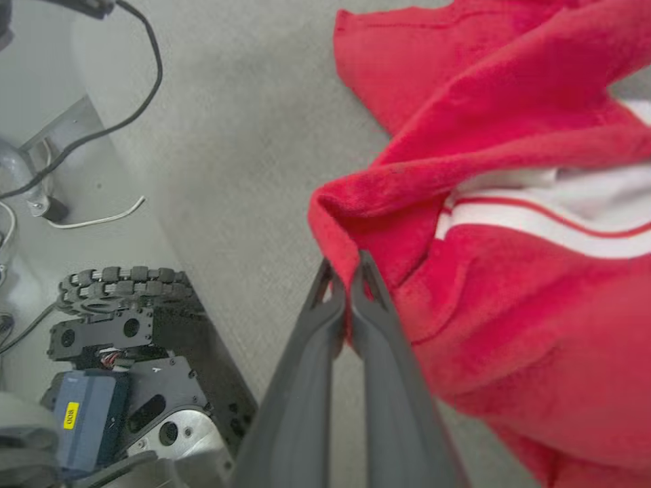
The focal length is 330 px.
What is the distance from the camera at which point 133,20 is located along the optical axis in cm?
32.2

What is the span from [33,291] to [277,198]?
2.208ft

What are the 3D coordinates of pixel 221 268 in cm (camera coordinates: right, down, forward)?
(-7.0, 1.6, 22.9)

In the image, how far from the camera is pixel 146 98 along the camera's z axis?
0.943 ft

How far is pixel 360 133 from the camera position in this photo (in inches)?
8.32

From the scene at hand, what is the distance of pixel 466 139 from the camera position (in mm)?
177

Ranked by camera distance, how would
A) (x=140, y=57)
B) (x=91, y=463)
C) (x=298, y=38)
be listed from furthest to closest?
1. (x=91, y=463)
2. (x=140, y=57)
3. (x=298, y=38)

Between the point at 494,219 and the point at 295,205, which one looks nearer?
the point at 494,219

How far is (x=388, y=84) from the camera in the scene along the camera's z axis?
8.30 inches

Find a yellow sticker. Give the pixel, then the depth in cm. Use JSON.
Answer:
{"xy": [70, 414], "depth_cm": 40.1}

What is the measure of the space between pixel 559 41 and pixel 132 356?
1.657 ft

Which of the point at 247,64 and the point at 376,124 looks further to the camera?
the point at 247,64

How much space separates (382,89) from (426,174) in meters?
0.098

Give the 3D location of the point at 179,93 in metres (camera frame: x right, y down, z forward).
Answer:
(-0.120, -0.124, 0.273)

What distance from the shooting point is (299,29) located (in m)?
0.249

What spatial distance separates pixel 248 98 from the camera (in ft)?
0.808

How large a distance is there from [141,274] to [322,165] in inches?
12.85

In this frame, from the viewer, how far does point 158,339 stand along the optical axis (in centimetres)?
39.6
